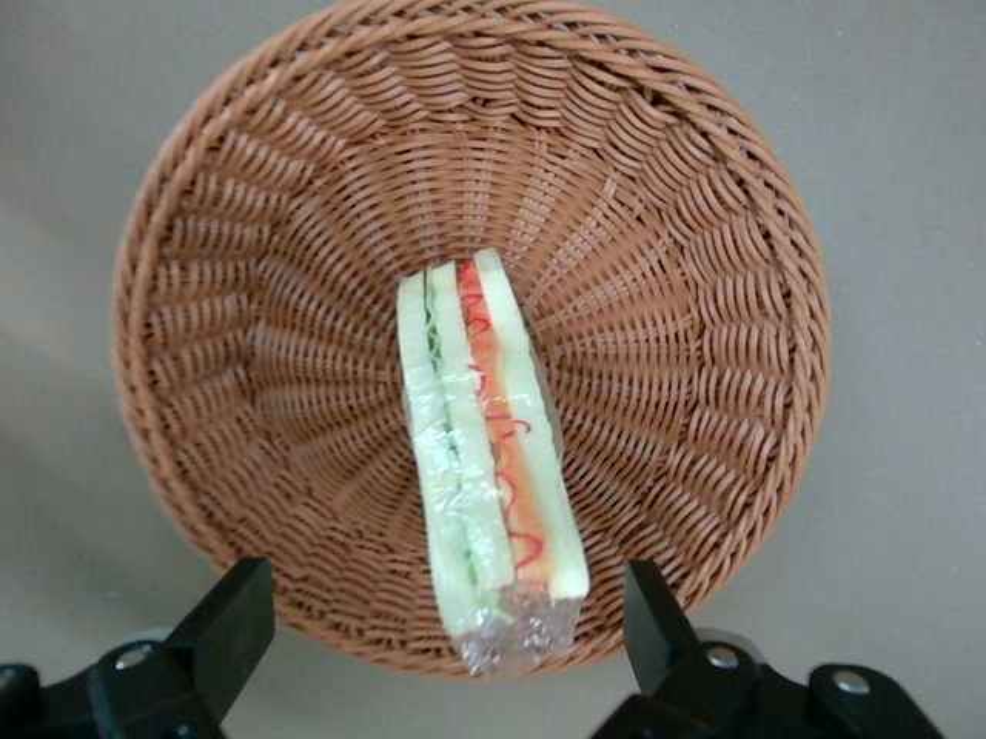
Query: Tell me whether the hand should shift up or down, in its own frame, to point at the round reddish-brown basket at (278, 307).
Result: Up.
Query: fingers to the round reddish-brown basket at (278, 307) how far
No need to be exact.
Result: ~17 centimetres.
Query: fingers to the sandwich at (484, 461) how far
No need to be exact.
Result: ~5 centimetres.
